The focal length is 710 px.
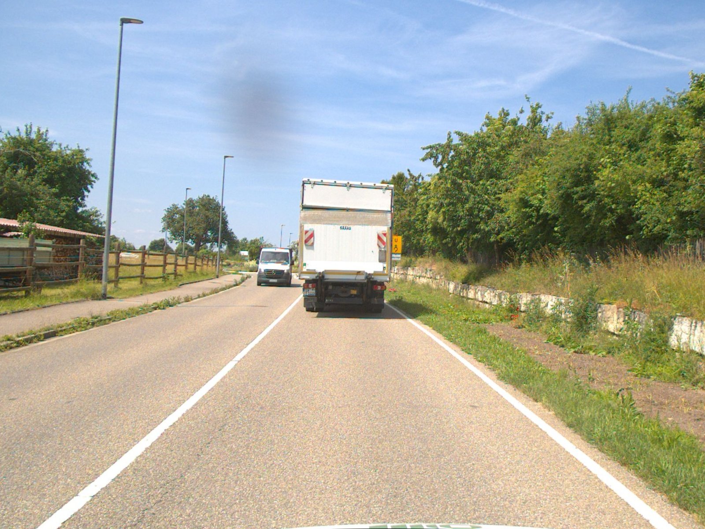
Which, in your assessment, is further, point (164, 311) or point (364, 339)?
point (164, 311)

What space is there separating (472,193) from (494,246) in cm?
297

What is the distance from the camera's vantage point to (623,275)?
15108 mm

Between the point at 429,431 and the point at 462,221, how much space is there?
21502 millimetres

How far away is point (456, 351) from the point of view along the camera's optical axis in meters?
12.6

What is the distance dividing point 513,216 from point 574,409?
17624 millimetres

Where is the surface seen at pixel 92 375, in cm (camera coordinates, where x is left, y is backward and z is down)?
(333, -929, 136)

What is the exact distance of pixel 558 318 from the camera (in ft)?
55.0

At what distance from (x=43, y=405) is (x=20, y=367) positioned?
2850 mm

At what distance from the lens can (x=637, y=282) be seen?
45.7 feet

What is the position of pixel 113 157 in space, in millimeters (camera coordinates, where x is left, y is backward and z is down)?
(7162, -21771, -3076)

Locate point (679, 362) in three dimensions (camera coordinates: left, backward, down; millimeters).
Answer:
(-4908, -10452, 1396)

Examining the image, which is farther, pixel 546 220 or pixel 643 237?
pixel 546 220

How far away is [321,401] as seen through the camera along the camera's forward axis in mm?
7947

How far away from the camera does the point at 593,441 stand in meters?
6.09

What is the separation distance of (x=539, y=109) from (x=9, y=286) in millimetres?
23610

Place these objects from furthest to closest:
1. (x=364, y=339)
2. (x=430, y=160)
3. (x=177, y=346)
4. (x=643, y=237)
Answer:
(x=430, y=160), (x=643, y=237), (x=364, y=339), (x=177, y=346)

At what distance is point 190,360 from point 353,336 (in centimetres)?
474

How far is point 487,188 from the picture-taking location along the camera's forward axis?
2734cm

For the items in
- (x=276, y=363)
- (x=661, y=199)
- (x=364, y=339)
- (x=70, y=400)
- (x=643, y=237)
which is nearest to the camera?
(x=70, y=400)

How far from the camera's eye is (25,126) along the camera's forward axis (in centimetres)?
4399

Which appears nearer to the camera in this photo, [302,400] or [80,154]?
[302,400]

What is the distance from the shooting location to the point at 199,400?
7923 millimetres
